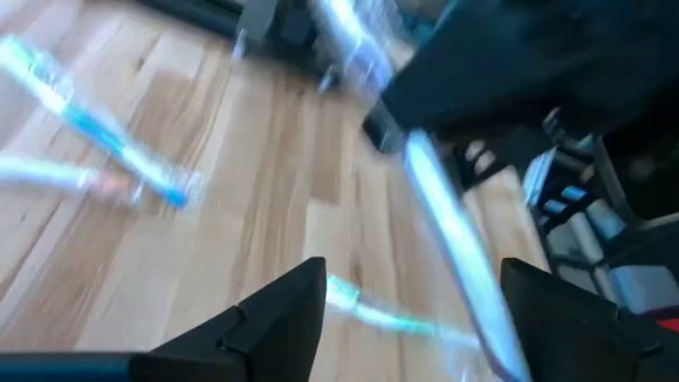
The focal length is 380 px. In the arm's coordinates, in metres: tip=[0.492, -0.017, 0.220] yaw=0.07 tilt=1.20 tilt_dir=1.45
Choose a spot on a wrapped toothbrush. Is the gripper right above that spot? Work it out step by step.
Wrapped toothbrush: at (444, 223)
Spot straight below the gripper: (411, 280)
Offset right in the picture ≈ 0.001 m
Offset up in the picture ≈ 0.008 m
Picture right, in the arm's axes = (cos(yaw), sin(yaw)) = (cos(0.07), sin(0.07)) = (0.998, 0.070)
Picture up, in the arm's axes = (-sin(yaw), cos(yaw)) = (-0.070, 0.998)
Move = offset right × picture right + offset up × picture up = 0.001 × (0.998, 0.070) + 0.008 × (-0.070, 0.998) = (0.000, 0.008) m
New position = tip + move = (0.492, -0.017) + (0.000, 0.008) = (0.492, -0.009) m
Distance to move = √(0.000² + 0.008²) = 0.008 m
Lined up (within 0.02 m)? 0.008 < 0.02, so yes
